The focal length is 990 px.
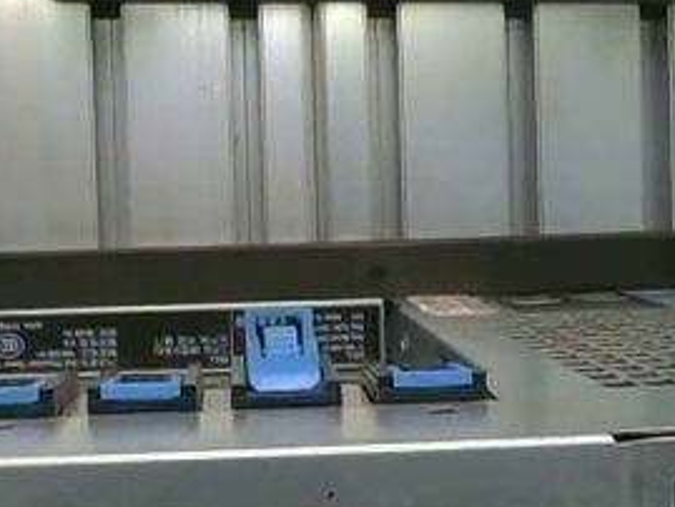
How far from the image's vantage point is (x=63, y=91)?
279mm

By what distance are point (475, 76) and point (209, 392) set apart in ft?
0.549

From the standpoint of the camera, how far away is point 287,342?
0.157m

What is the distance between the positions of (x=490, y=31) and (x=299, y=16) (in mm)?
56

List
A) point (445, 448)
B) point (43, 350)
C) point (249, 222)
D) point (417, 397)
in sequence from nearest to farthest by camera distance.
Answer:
point (445, 448)
point (417, 397)
point (43, 350)
point (249, 222)

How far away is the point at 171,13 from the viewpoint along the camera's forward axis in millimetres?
282

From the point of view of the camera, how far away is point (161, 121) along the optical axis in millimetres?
283

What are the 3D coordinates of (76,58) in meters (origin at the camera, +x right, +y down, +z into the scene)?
(-0.076, -0.056, 0.279)

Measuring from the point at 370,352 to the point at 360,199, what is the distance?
0.149 ft

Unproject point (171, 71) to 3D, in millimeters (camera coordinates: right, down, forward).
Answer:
(-48, -53, 283)

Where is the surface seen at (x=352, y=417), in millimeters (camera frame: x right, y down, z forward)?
(2, 22, 135)

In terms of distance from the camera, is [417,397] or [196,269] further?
[196,269]

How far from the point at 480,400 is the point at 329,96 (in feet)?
0.522

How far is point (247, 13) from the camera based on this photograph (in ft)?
0.933

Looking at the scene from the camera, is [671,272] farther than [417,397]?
Yes

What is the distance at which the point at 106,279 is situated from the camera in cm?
26.7

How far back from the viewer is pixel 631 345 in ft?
0.633

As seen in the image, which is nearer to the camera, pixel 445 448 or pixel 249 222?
pixel 445 448

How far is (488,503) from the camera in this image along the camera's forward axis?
0.122 metres

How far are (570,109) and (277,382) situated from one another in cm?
17.7

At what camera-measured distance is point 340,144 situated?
288 mm

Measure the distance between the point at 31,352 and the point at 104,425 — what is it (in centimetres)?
14.1

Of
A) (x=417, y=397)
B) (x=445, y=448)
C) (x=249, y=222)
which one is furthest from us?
(x=249, y=222)
